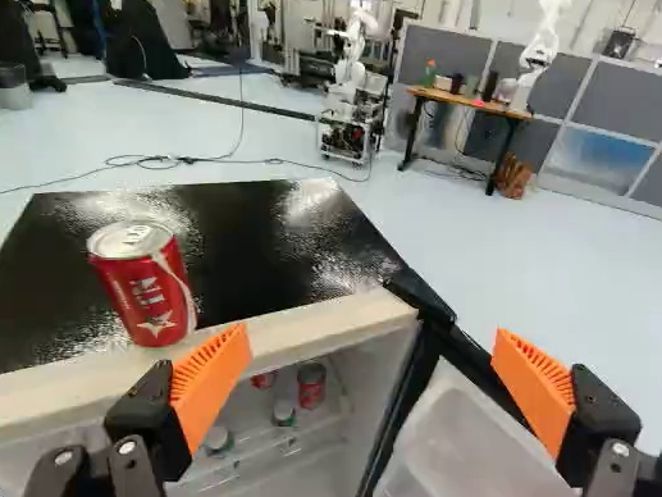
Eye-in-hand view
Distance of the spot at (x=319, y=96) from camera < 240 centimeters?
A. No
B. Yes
A
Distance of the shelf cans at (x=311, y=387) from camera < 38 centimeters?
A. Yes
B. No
B
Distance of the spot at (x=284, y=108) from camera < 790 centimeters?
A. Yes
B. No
A
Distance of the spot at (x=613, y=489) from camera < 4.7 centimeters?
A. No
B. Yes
A
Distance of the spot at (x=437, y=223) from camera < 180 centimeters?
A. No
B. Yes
A
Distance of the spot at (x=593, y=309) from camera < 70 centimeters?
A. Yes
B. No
B
